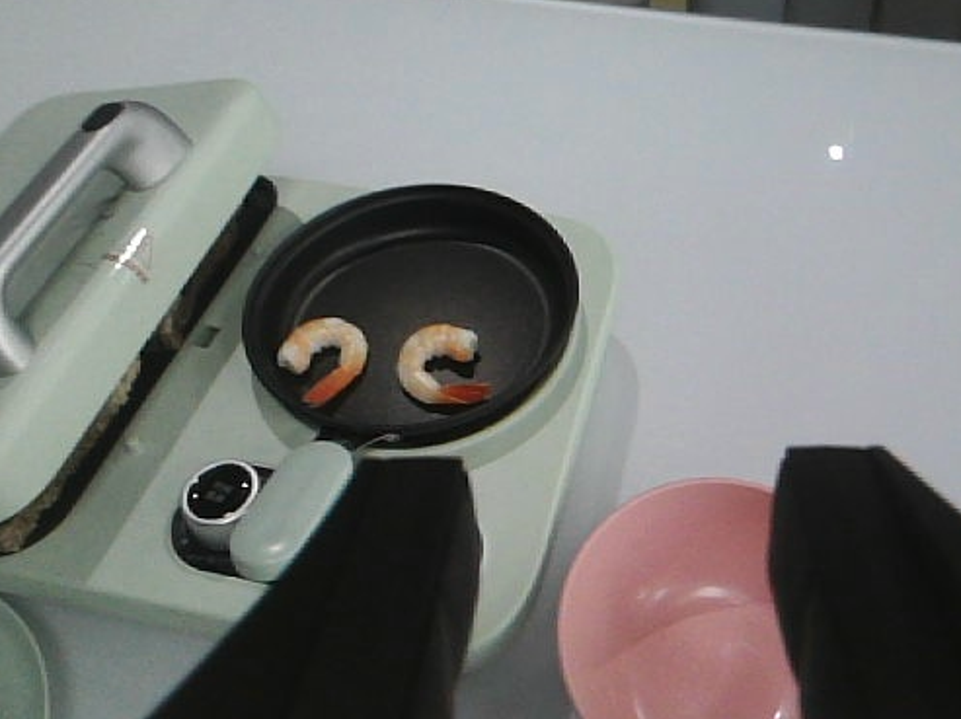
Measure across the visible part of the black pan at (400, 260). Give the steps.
Real size ≈ 16.2 cm
Opposite edges: (244, 315), (574, 315)
Apparent size = 574 - 244 = 330 px
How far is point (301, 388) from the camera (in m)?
0.459
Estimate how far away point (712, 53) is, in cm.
76.4
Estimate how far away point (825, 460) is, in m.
0.105
